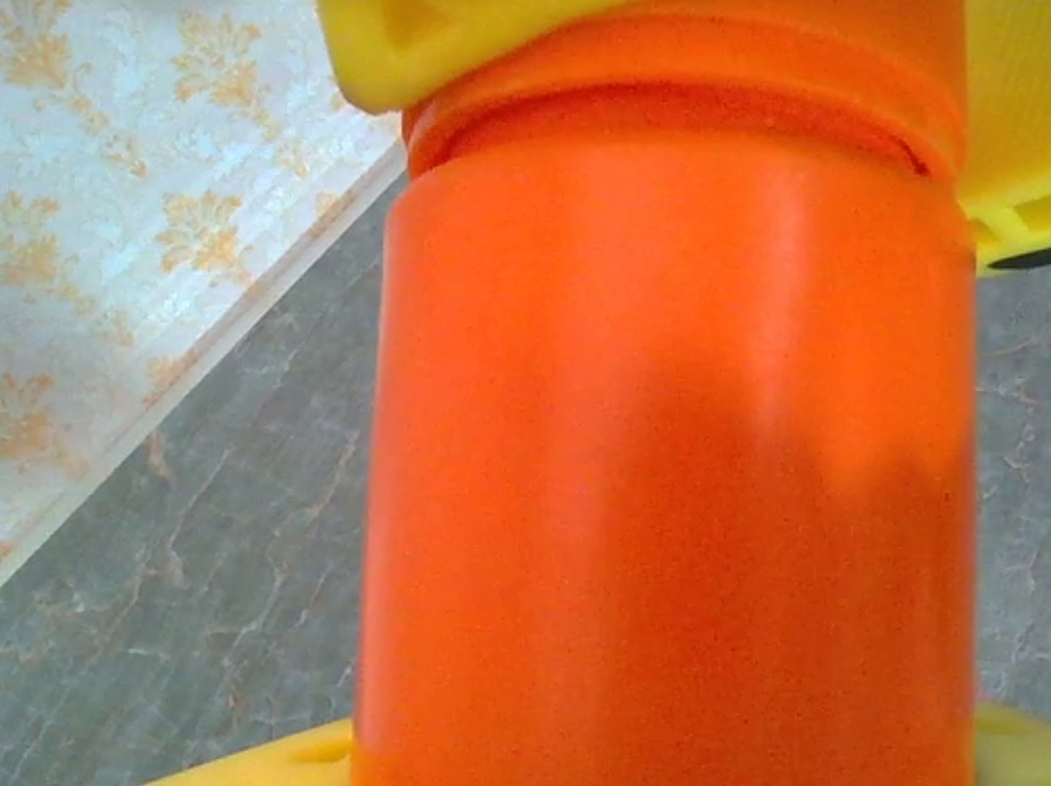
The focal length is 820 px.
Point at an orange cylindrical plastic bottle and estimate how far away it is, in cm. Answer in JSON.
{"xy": [667, 670], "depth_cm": 5.4}
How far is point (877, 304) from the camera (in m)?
0.058
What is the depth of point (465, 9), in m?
0.053
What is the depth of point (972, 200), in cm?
8.4
